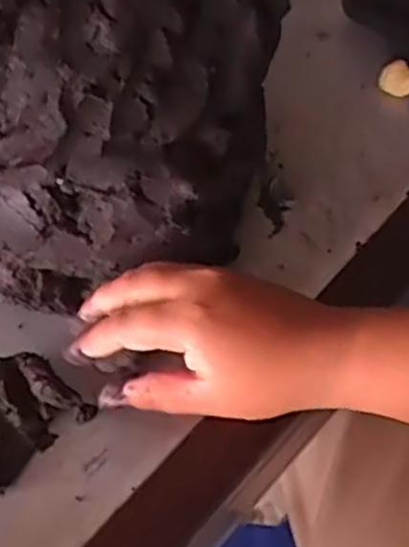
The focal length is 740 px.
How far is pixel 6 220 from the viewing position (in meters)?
0.422

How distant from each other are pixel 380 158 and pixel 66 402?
0.277 metres

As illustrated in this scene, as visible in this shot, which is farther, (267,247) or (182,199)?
(267,247)

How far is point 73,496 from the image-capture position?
1.348 feet

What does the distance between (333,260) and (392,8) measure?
211mm

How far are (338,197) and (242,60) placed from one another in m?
0.153

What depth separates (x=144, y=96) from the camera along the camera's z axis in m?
0.373

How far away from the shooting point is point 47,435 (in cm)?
42.7

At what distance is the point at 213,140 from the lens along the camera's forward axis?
431 millimetres

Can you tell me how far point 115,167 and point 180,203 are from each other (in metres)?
0.043

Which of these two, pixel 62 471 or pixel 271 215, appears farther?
pixel 271 215

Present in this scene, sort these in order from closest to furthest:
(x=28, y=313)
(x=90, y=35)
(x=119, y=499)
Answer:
1. (x=90, y=35)
2. (x=119, y=499)
3. (x=28, y=313)

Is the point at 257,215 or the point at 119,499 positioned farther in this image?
the point at 257,215

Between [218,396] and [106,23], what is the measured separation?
0.643ft

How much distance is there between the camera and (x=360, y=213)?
508mm

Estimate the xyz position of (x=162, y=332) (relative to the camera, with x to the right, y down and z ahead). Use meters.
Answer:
(-0.022, 0.031, 0.387)

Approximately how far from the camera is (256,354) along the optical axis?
1.259 ft

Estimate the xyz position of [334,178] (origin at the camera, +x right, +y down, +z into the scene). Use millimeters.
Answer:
(91, -67, 534)

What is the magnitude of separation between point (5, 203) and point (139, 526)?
0.640 feet

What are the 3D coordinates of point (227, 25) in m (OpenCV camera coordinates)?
(0.011, -0.128, 0.387)

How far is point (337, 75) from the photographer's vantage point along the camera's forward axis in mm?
590

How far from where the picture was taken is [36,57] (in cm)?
34.1

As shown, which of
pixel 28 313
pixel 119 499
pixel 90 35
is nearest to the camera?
pixel 90 35
